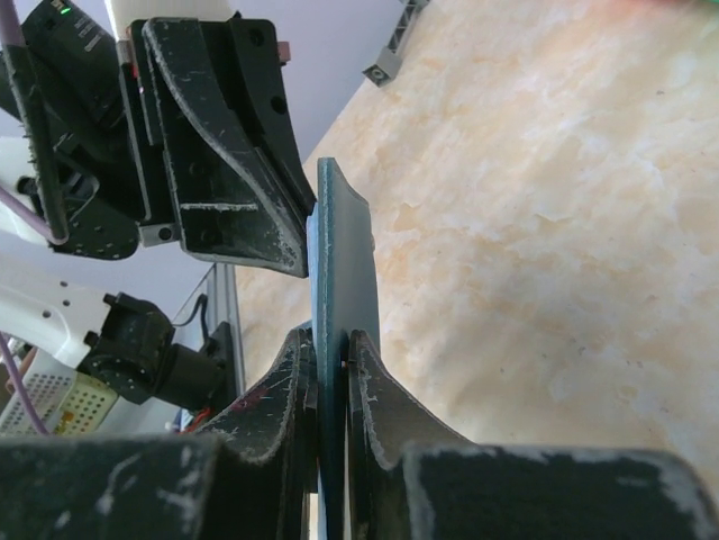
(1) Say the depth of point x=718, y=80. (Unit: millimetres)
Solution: 252 millimetres.
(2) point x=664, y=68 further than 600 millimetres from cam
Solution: Nope.
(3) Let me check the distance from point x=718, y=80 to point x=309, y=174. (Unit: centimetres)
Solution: 49 centimetres.
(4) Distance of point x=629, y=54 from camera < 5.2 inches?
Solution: Nope.
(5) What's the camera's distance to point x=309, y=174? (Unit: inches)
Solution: 26 inches.
